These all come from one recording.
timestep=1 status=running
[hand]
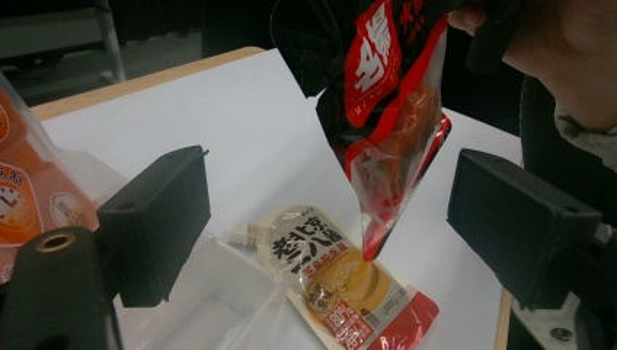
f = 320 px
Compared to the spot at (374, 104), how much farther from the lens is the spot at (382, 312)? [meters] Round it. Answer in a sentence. Along the depth axis, the spot at (382, 312) lies beyond the spot at (374, 104) by 0.12 m.
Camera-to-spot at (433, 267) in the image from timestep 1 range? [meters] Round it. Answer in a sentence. Measured from the camera, the spot at (433, 267) in the image from timestep 1 is 0.29 m away.
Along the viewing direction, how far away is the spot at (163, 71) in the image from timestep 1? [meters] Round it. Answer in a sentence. Measured from the camera, the spot at (163, 71) in the image from timestep 1 is 0.55 m away.
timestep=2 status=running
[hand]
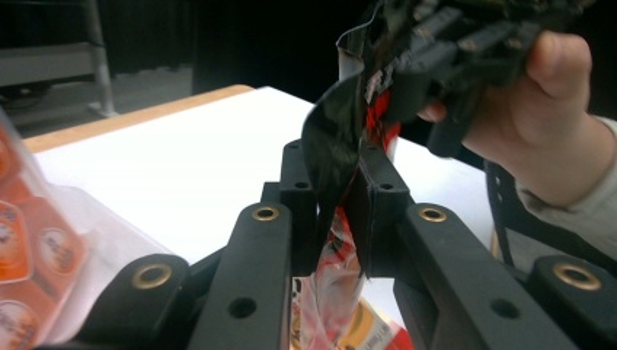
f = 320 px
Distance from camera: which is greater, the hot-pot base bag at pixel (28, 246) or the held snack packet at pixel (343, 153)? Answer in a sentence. In this photo, of the hot-pot base bag at pixel (28, 246) and the held snack packet at pixel (343, 153), the more distant one is the hot-pot base bag.
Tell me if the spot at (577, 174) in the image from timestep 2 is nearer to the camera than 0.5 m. Yes
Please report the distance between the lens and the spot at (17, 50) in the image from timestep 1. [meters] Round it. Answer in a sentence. The camera is separated from the spot at (17, 50) in the image from timestep 1 by 1.40 m.
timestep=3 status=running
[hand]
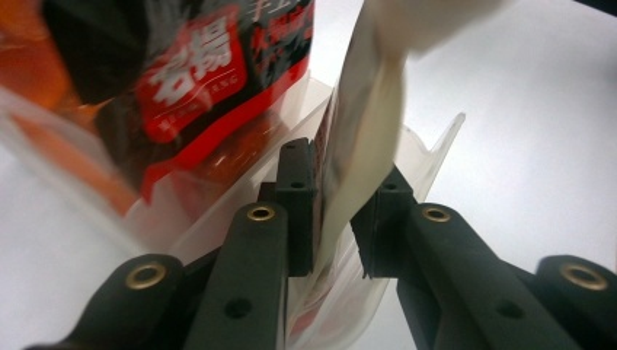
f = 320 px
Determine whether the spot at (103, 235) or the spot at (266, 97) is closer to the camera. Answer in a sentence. Checking the spot at (103, 235) against the spot at (266, 97), the one with less depth is the spot at (266, 97).
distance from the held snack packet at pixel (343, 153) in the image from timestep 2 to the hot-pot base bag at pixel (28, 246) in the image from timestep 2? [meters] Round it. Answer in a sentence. The distance from the held snack packet at pixel (343, 153) in the image from timestep 2 to the hot-pot base bag at pixel (28, 246) in the image from timestep 2 is 0.22 m.
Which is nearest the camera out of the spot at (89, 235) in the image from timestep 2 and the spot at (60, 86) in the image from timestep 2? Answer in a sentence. The nearer to the camera, of the spot at (89, 235) in the image from timestep 2 and the spot at (60, 86) in the image from timestep 2, is the spot at (89, 235) in the image from timestep 2.
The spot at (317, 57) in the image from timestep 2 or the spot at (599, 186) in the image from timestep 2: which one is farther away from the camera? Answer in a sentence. Seen from the camera, of the spot at (317, 57) in the image from timestep 2 and the spot at (599, 186) in the image from timestep 2 the further one is the spot at (317, 57) in the image from timestep 2.
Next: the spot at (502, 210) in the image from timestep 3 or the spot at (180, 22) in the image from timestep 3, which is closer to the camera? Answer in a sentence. From the camera's viewpoint, the closer of the spot at (502, 210) in the image from timestep 3 and the spot at (180, 22) in the image from timestep 3 is the spot at (180, 22) in the image from timestep 3.
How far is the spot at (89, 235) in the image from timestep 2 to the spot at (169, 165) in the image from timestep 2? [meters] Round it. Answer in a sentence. The segment joining the spot at (89, 235) in the image from timestep 2 and the spot at (169, 165) in the image from timestep 2 has a length of 0.15 m.
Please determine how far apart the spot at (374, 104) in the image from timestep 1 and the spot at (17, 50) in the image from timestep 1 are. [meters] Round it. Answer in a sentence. The vector from the spot at (374, 104) in the image from timestep 1 to the spot at (17, 50) in the image from timestep 1 has a length of 1.92 m.
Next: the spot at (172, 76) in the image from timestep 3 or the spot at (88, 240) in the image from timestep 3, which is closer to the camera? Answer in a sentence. Of the spot at (172, 76) in the image from timestep 3 and the spot at (88, 240) in the image from timestep 3, the one in front from the camera's view is the spot at (172, 76) in the image from timestep 3.
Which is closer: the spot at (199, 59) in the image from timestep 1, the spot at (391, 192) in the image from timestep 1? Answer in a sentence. When the spot at (199, 59) in the image from timestep 1 and the spot at (391, 192) in the image from timestep 1 are compared by distance to the camera, the closer is the spot at (391, 192) in the image from timestep 1.
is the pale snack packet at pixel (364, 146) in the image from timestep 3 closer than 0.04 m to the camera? No
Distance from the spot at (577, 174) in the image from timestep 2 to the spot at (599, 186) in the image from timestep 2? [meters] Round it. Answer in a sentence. Between the spot at (599, 186) in the image from timestep 2 and the spot at (577, 174) in the image from timestep 2, the distance is 0.02 m.
